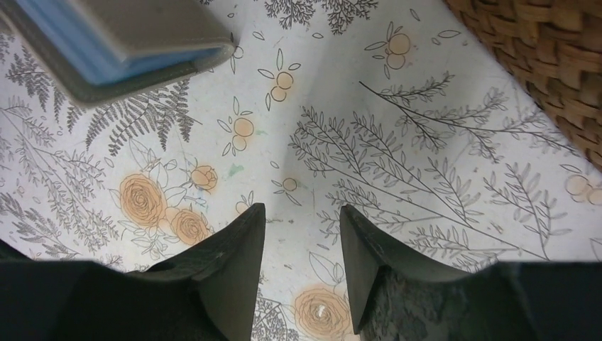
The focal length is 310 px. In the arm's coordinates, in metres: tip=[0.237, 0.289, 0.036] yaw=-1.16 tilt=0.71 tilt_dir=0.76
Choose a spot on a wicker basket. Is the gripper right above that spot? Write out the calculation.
Wicker basket: pixel (540, 35)
Spot straight below the gripper: (317, 194)
Offset right in the image ≈ 0.081 m
Offset up in the image ≈ 0.071 m
Image right, in the arm's axes = (cos(yaw), sin(yaw)) = (cos(-1.16), sin(-1.16)) = (0.399, -0.917)
Image up, in the arm's axes = (-sin(yaw), cos(yaw)) = (0.917, 0.399)
Move = offset right × image right + offset up × image up = 0.081 × (0.399, -0.917) + 0.071 × (0.917, 0.399) = (0.097, -0.046) m
Goal = tip + move = (0.237, 0.289) + (0.097, -0.046) = (0.334, 0.243) m
Length of the move = √(0.097² + (-0.046)²) = 0.107 m
Lined up (within 0.02 m)? 0.107 ≥ 0.02, so no
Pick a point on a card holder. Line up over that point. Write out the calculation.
Card holder: pixel (168, 28)
Spot straight below the gripper: (317, 194)
Offset right in the image ≈ -0.055 m
Offset up in the image ≈ 0.083 m
Image right, in the arm's axes = (cos(yaw), sin(yaw)) = (cos(-1.16), sin(-1.16)) = (0.399, -0.917)
Image up, in the arm's axes = (-sin(yaw), cos(yaw)) = (0.917, 0.399)
Move = offset right × image right + offset up × image up = -0.055 × (0.399, -0.917) + 0.083 × (0.917, 0.399) = (0.054, 0.084) m
Goal = tip + move = (0.237, 0.289) + (0.054, 0.084) = (0.291, 0.373) m
Length of the move = √(0.054² + 0.084²) = 0.100 m
Already lined up (within 0.02 m)? 0.100 ≥ 0.02, so no
